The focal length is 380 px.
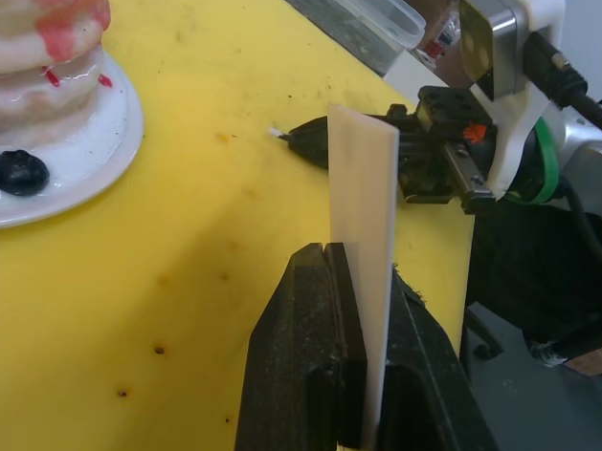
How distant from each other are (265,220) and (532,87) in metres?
0.136

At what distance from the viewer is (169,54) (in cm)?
21.2

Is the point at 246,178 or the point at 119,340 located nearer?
the point at 119,340

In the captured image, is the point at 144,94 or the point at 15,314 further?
the point at 144,94

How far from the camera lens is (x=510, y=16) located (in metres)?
0.148

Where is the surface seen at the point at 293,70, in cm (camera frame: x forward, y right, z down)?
(27.8, -0.5, -11.5)

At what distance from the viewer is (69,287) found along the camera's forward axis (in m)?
0.113

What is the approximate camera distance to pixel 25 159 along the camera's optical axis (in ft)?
0.363

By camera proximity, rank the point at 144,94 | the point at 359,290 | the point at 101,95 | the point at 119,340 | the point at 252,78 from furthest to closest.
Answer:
the point at 252,78 > the point at 144,94 > the point at 101,95 > the point at 119,340 > the point at 359,290

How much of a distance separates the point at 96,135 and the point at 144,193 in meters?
0.027

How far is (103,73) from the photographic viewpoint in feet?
0.516

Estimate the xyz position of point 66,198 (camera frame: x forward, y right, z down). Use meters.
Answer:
(0.119, -0.074, -0.009)

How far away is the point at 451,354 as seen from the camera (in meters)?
0.065

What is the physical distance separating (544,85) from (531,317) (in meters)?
0.913

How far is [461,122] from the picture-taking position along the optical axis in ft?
0.617

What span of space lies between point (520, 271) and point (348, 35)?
70.8 centimetres

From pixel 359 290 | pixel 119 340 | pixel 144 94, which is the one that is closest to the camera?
pixel 359 290

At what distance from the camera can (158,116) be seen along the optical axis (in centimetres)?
17.8

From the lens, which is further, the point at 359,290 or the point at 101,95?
the point at 101,95

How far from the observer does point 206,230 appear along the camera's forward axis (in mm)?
152

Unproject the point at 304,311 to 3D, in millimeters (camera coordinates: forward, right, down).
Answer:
(67, 1, 16)

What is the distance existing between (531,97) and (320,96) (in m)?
0.143

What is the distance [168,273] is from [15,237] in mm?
46
